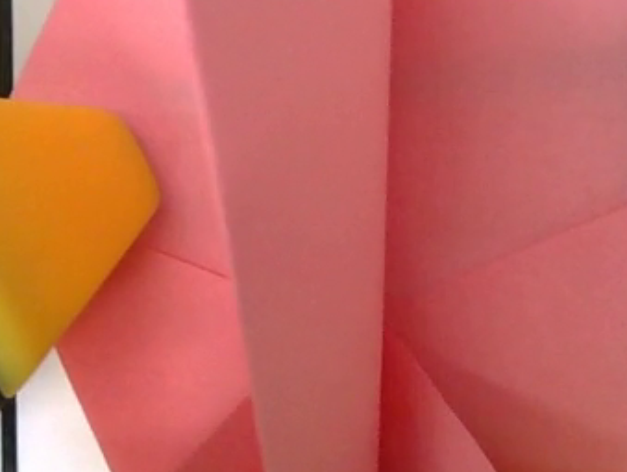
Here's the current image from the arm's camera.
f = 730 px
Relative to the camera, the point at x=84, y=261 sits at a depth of 87 millimeters.
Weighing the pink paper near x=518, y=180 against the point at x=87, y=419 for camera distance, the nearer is the pink paper near x=518, y=180.
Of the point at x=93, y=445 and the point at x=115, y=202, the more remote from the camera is the point at x=93, y=445.
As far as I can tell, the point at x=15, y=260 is 78 millimeters from the camera.
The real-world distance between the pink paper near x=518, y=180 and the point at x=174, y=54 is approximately 50 millimeters.
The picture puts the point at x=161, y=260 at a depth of 106 millimeters.
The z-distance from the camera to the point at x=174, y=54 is 102 millimeters.
